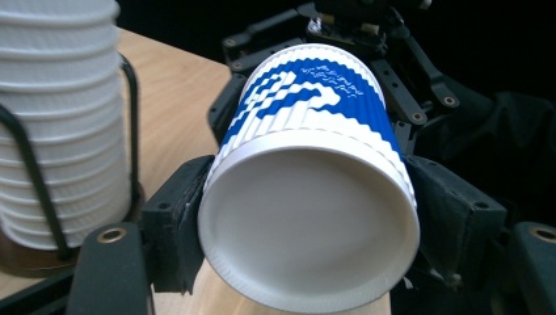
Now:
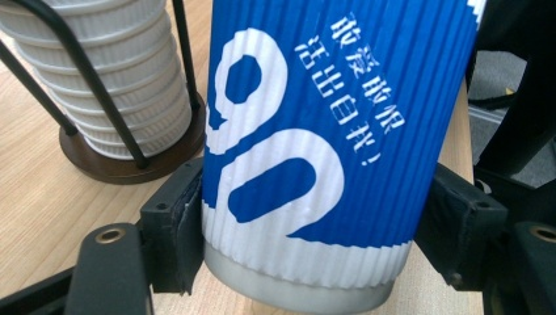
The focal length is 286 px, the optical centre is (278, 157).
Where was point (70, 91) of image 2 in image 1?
[8, 181]
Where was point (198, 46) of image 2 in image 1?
[148, 138]
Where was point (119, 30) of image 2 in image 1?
[74, 133]
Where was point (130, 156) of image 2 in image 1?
[53, 246]
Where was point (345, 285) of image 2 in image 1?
out of view
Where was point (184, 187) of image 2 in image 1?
on the gripper
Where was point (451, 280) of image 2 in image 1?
on the gripper
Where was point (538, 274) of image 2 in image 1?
on the gripper
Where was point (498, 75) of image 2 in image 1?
hidden
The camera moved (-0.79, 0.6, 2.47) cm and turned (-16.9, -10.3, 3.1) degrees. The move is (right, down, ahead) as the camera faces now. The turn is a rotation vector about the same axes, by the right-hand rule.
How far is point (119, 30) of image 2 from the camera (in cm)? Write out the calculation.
In image 1: (74, 133)
Lens distortion: small
Without the rotation = (74, 133) rotated by (16.9, 10.3, -3.1) degrees = (131, 60)
Shift in y = 60 − 30 = 30 px
Pixels from centre = 60 − 157 = -97 px
Depth = (focal length × move down − pixels from centre × move ahead) ÷ shift = (286 × 0.6 − (-97) × 2.47) ÷ 30 = (171.6 − (-239.59)) ÷ 30 = 411.19 ÷ 30 = 13.7 cm
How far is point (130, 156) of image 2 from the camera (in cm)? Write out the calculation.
In image 1: (53, 246)
Lens distortion: small
Without the rotation = (53, 246) rotated by (16.9, 10.3, -3.1) degrees = (137, 163)
Shift in x = 137 − 130 = 7 px, too small to triangulate
Depth ≈ 19.7 cm
